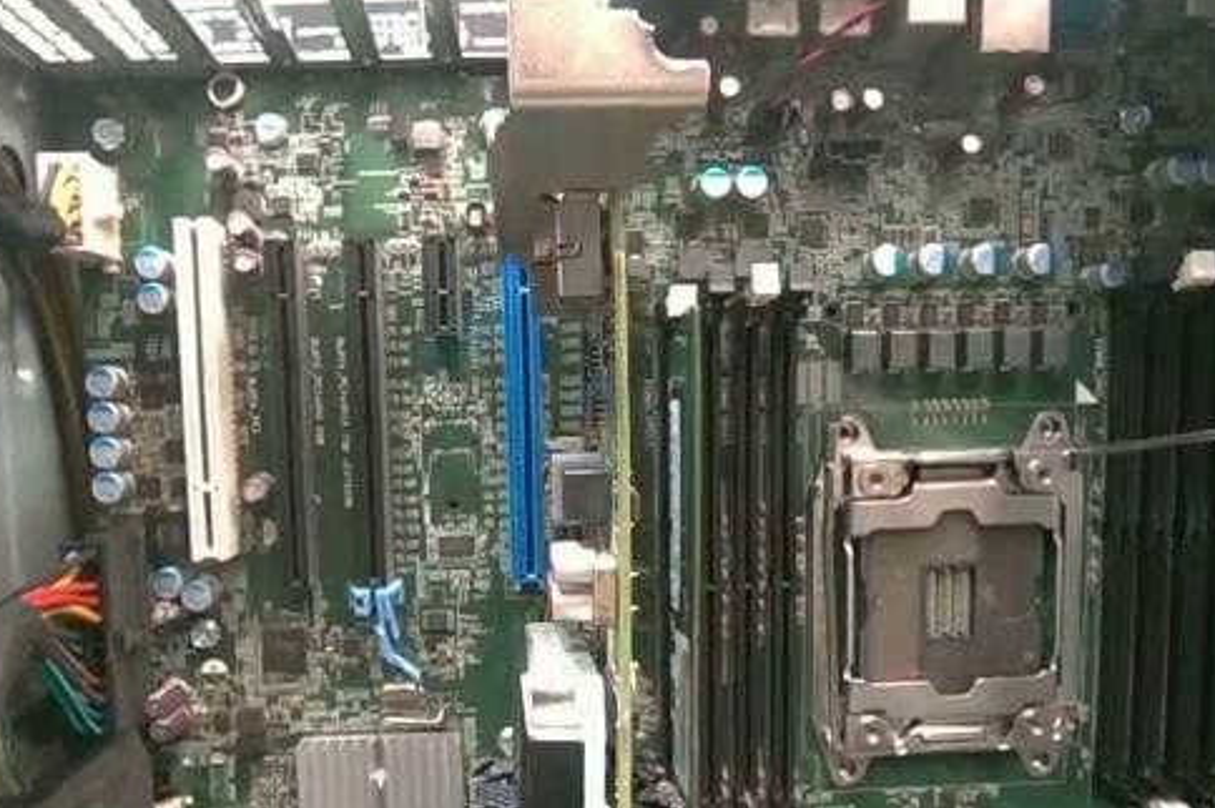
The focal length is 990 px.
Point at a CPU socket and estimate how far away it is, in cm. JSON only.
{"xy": [945, 575], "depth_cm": 26.9}
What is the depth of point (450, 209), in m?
0.258
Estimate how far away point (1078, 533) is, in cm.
27.1
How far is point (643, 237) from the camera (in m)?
0.260
